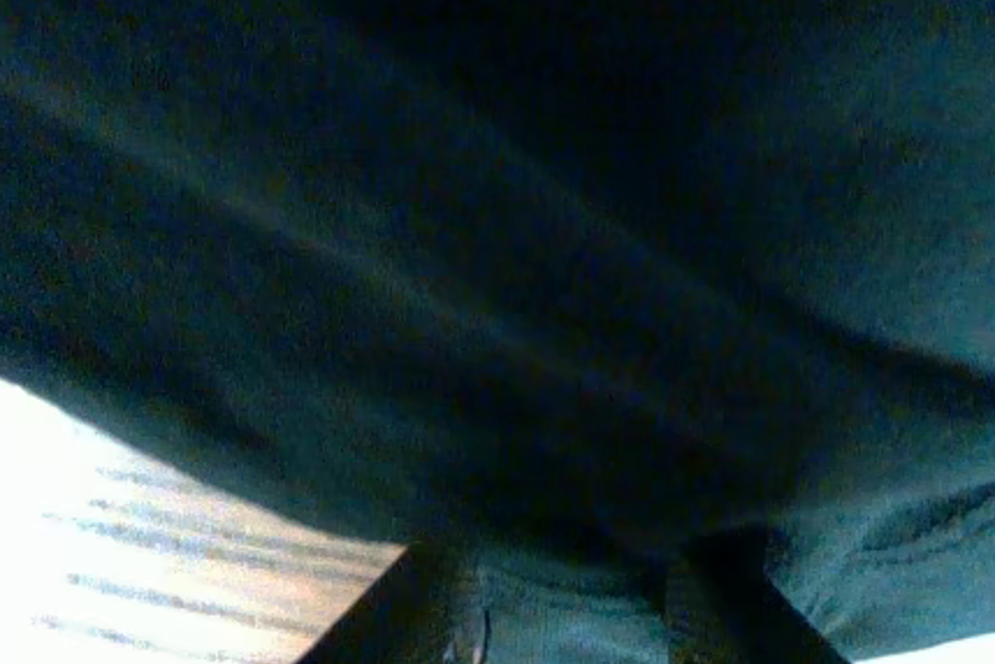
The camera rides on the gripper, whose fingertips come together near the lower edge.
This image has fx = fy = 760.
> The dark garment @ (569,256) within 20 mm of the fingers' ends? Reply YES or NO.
NO
